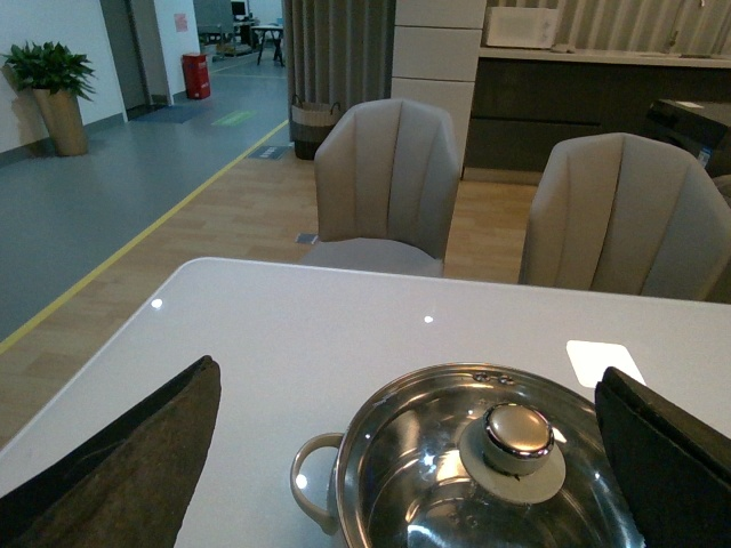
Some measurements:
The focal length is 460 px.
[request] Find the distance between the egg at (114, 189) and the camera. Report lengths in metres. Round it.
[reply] I can't answer that: there isn't an egg in the photo.
[request] Locate a pot and estimate the distance from the camera (metres).
[reply] (377, 458), 0.36 m
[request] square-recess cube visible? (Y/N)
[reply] N.
[request] Which is nearer in depth, the spot at (529, 429) or the spot at (355, 437)?
[reply] The spot at (529, 429).
[request] Give a pixel on the lid knob, and its distance along the optical axis in metres.
[reply] (520, 436), 0.28 m
[request] How far is it from the spot at (364, 148) over to the spot at (586, 233) (metres)? Round it.
[reply] Around 0.73 m.
